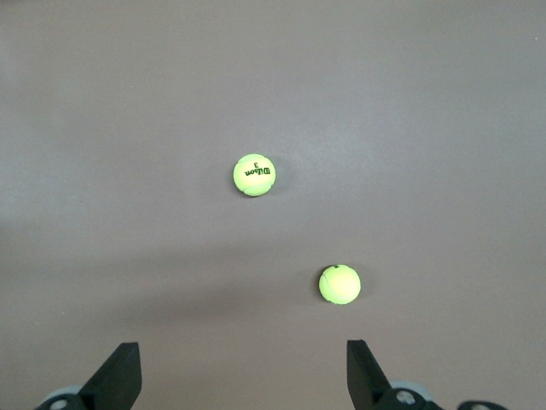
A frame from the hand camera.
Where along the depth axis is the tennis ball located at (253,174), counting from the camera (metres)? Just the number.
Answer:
0.551
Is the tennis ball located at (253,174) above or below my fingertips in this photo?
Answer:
above
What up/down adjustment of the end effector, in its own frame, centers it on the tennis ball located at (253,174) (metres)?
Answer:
up by 0.084
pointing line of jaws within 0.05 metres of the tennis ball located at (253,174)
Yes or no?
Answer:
no
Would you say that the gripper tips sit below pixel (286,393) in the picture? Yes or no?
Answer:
no
